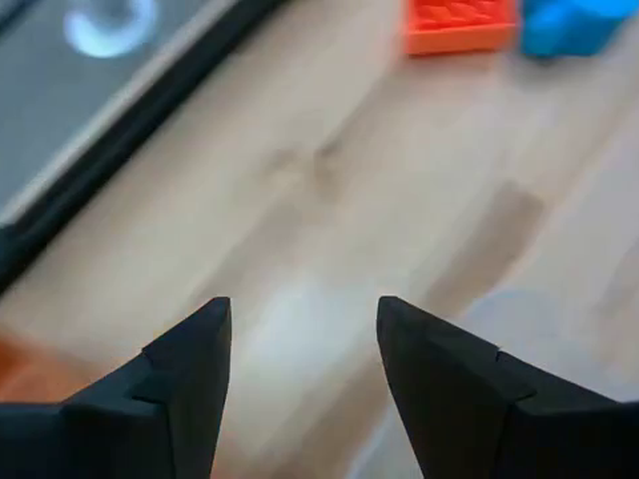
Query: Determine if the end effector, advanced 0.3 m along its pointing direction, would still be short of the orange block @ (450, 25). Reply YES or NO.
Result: NO
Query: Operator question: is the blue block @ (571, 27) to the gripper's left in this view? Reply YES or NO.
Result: NO
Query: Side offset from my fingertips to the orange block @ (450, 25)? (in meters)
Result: right by 0.105
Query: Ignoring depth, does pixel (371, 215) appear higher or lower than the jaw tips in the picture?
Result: higher
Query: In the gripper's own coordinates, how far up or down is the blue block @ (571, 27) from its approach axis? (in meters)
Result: up by 0.089
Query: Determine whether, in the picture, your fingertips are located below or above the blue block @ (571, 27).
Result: below
